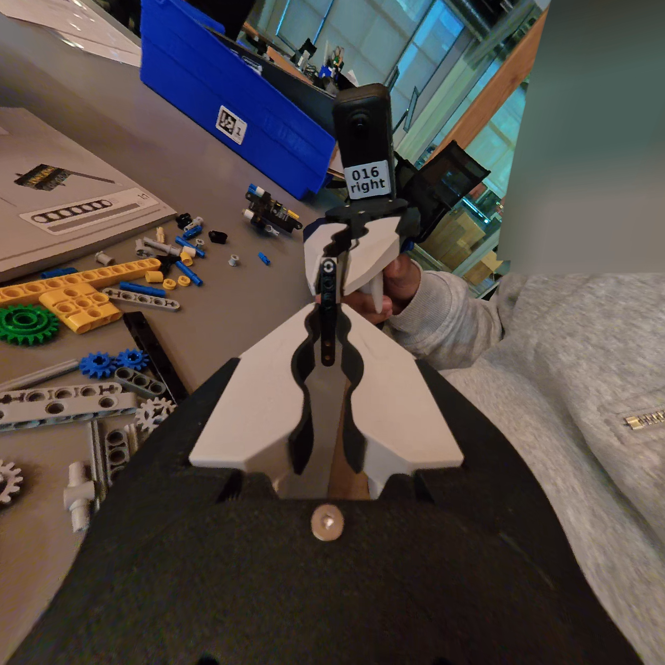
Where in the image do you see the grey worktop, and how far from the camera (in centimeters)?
[215, 173], 34.4 centimeters

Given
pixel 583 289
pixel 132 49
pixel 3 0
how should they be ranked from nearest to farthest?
1. pixel 583 289
2. pixel 3 0
3. pixel 132 49

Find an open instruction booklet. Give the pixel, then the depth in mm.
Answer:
(64, 201), 182 mm

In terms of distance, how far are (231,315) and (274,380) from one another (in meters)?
0.139

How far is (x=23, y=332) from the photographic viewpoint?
122mm

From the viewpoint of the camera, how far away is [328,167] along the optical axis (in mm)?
453

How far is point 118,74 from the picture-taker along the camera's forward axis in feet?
1.183

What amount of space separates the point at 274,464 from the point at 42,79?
41.7 centimetres

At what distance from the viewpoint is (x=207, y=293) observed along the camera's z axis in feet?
0.687

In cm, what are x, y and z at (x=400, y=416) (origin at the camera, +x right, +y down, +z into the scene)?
(1.8, 2.3, 7.5)

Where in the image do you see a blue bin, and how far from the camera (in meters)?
(230, 93), 0.375 meters

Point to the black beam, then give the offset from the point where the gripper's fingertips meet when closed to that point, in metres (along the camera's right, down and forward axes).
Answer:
(327, 316), offset (-0.003, 0.007, -0.013)

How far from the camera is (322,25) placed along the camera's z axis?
460.8cm

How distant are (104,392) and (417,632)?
14.7 cm

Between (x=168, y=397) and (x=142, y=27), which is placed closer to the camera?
(x=168, y=397)

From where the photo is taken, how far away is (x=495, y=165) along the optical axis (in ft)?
14.614

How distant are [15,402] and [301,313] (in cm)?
11.6

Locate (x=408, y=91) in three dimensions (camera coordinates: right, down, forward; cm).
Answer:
(132.4, -420.1, 485.8)

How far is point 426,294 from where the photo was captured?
1.030 feet

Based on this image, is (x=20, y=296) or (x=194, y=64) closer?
(x=20, y=296)

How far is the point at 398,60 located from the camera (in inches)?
185.86
